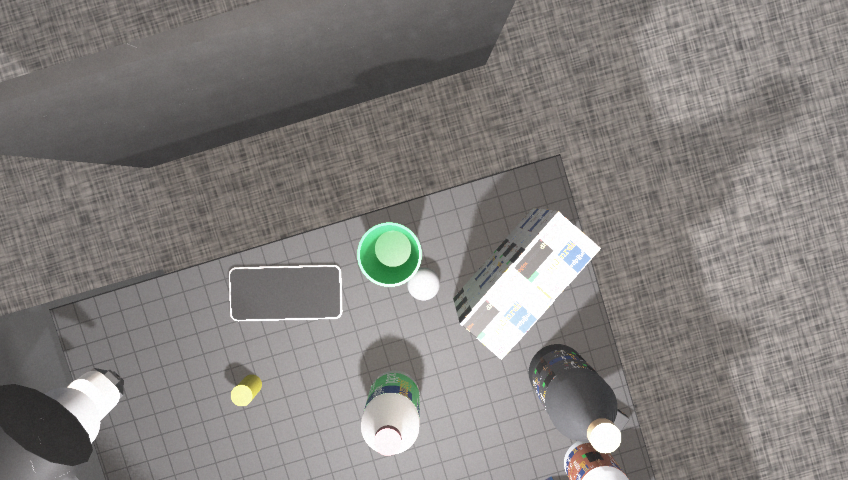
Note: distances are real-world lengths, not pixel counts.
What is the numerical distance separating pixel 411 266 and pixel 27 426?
476 millimetres

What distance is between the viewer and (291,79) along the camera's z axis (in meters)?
1.227

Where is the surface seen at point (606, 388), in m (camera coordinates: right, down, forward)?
(0.200, 0.163, 0.918)

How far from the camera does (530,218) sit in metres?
1.041

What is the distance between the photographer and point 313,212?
5.705 feet

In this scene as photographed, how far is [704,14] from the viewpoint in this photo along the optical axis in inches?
67.53

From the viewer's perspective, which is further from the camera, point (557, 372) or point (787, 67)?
point (787, 67)

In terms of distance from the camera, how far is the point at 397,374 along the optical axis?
1092 millimetres

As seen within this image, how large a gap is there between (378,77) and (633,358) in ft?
2.628

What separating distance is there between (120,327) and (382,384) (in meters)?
0.364

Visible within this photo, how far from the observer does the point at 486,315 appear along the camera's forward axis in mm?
894

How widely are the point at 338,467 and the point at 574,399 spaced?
382 millimetres

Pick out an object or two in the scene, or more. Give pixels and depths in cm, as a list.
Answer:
- box [522, 279]: 89.1 cm
- phone [285, 292]: 110.2 cm

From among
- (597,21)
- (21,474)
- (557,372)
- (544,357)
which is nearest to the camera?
(21,474)

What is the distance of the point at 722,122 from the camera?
1727 mm

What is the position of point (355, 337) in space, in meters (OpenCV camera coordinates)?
(-0.091, 0.130, 1.113)

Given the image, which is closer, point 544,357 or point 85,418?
point 85,418

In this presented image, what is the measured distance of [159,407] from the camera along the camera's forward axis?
3.670ft
